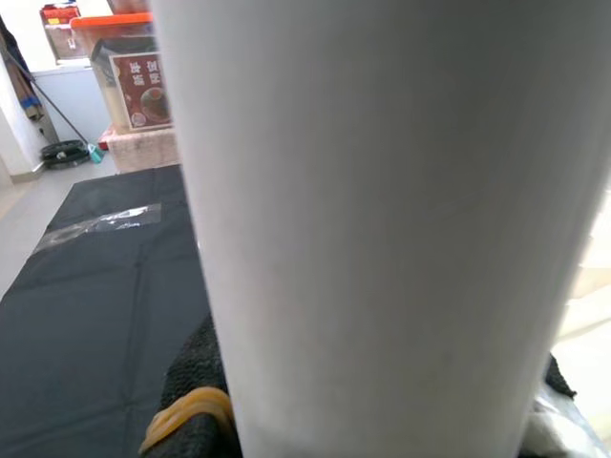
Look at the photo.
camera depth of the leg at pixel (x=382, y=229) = 1.9in.
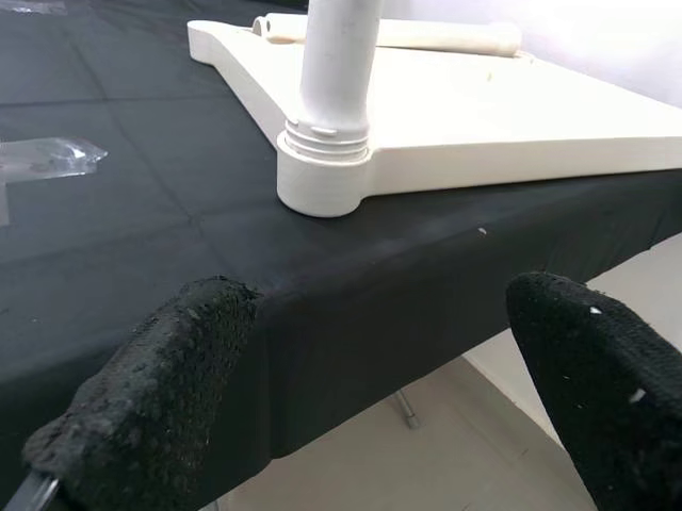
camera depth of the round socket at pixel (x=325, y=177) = 8.2in.
